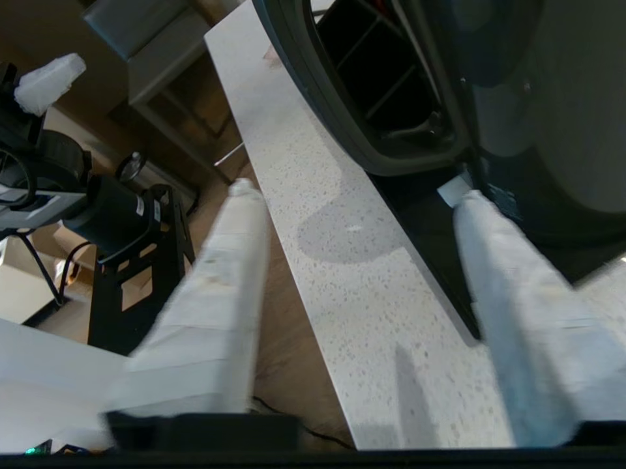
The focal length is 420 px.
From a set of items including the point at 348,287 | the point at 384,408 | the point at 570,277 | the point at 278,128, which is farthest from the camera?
the point at 278,128

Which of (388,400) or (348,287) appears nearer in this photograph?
(388,400)

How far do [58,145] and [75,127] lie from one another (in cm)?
190.0

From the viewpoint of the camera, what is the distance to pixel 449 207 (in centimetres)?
31.5

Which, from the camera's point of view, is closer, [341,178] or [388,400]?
[388,400]

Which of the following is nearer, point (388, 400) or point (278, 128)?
point (388, 400)

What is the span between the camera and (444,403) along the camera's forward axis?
26.3cm

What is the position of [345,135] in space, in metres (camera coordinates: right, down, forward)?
(0.016, -0.050, 0.211)

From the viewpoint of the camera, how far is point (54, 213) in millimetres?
493

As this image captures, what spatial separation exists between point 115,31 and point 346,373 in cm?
204.2

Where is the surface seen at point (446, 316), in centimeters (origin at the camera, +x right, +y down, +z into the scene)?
(9.3, 5.8, 28.7)

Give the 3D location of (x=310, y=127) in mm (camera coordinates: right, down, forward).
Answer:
(-3, -120, 474)

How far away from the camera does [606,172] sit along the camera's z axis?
207mm

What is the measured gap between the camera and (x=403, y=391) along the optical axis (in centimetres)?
28.1

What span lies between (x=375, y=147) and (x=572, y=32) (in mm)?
98

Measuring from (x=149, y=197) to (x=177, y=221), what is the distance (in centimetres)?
5.7

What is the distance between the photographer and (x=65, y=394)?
0.950 ft

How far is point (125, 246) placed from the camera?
554 millimetres

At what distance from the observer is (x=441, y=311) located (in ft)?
0.95

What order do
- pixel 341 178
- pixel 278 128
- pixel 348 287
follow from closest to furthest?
pixel 348 287, pixel 341 178, pixel 278 128

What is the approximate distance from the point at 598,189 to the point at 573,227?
0.111 ft

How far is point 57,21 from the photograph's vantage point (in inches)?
94.64

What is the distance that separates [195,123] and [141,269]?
82.31 inches
